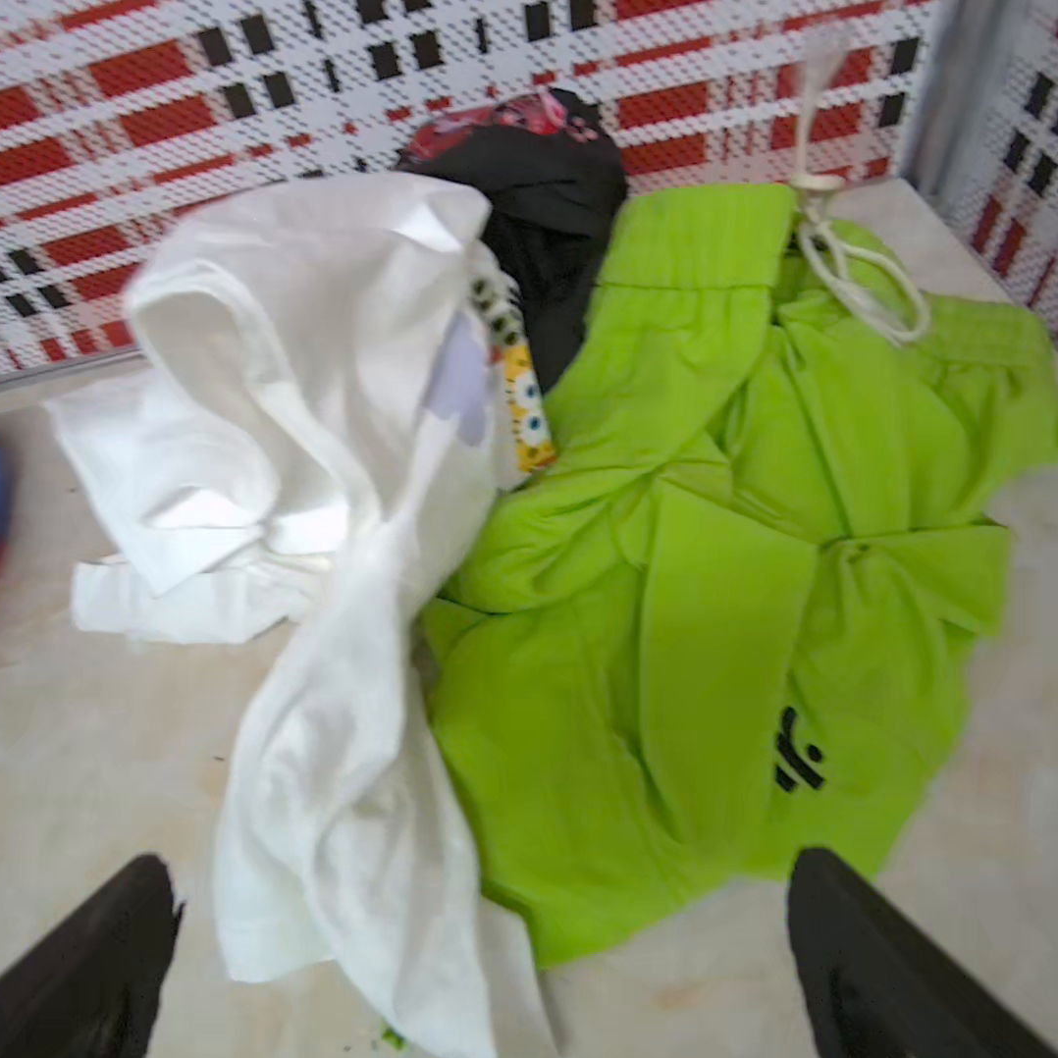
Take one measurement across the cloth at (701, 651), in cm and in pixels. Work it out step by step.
Real size ~ 31.3 cm
Edge pixels: (548, 965), (863, 324)
Size in pixels = sqrt((863 - 548)**2 + (965 - 324)**2) = 714 px
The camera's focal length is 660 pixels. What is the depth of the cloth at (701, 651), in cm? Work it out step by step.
Distance = focal length * real size / size in pixels = 660 * 31.3 / 714 = 28.9 cm
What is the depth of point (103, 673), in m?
0.383
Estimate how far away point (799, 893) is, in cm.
9.3
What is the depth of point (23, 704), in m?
0.382
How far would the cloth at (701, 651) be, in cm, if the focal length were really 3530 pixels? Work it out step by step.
Distance = focal length * real size / size in pixels = 3530 * 31.3 / 714 = 154.7 cm
